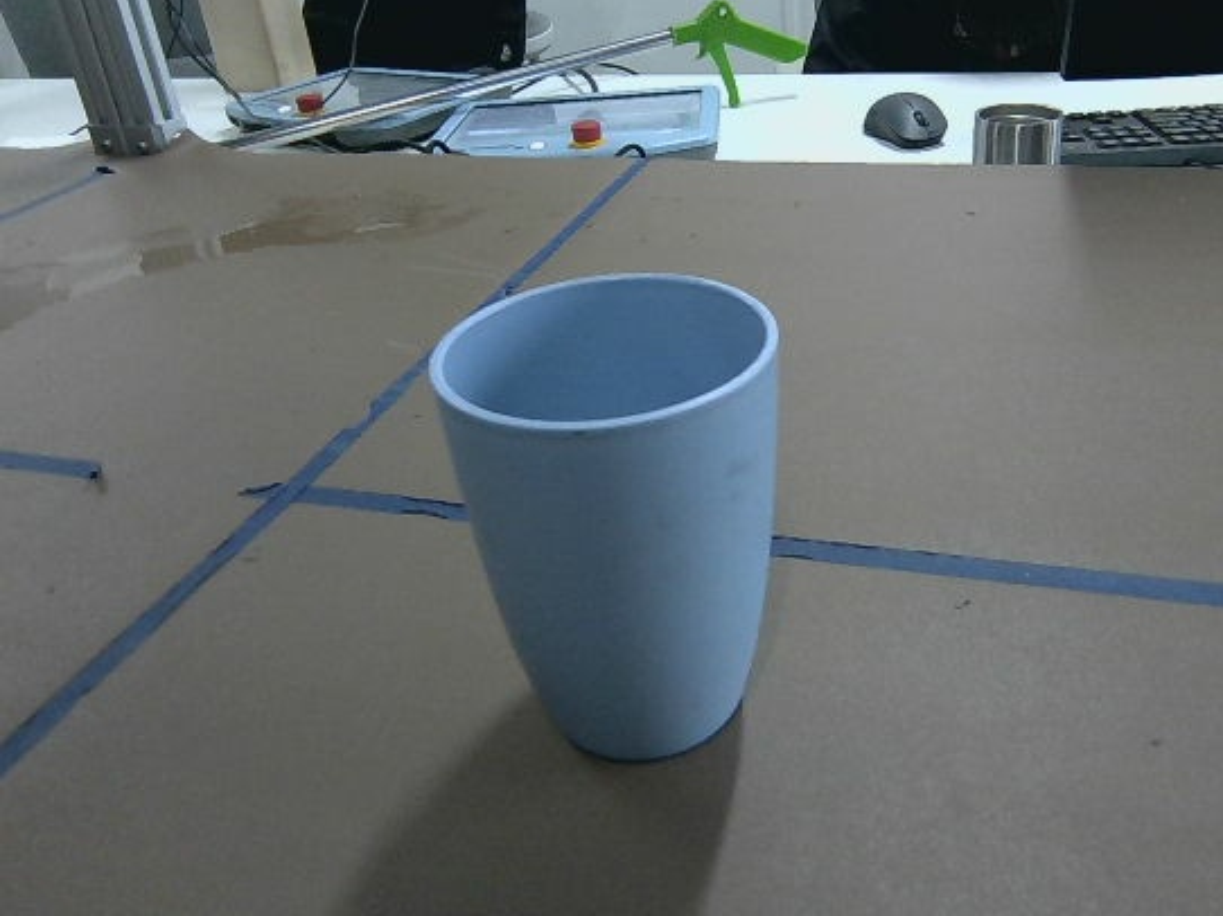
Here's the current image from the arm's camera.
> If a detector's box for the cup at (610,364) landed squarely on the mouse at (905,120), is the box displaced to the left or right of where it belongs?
Right.
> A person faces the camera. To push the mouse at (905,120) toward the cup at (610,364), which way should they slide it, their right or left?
Right.
